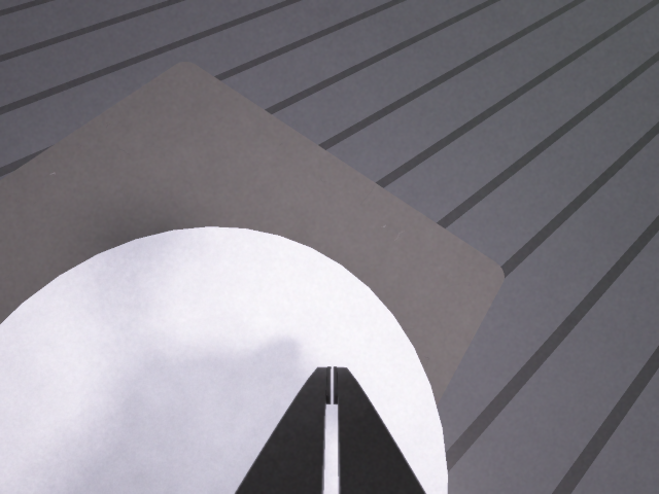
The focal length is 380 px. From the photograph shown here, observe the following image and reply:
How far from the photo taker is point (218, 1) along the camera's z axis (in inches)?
14.40

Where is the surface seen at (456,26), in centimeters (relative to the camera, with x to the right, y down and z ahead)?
(13.3, -23.0, 39.3)

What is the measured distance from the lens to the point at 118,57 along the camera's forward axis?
319 millimetres

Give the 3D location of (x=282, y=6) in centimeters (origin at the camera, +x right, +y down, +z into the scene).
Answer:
(-4.6, -23.8, 37.4)

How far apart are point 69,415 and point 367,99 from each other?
0.307 m

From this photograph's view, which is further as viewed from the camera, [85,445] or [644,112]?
[644,112]

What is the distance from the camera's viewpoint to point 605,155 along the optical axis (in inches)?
13.22

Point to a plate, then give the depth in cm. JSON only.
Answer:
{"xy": [196, 366], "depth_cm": 21.7}

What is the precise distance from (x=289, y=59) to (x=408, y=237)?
200 millimetres

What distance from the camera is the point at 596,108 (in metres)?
0.362

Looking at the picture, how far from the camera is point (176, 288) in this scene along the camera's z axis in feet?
0.750

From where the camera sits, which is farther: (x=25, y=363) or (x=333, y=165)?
(x=333, y=165)

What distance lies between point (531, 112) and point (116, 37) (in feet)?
1.239

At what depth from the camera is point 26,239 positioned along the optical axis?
242 millimetres

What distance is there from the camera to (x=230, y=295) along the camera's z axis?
233 mm

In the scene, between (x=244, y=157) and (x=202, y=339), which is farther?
(x=244, y=157)

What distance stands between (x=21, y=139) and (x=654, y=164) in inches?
20.44

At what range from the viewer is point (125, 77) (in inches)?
12.21
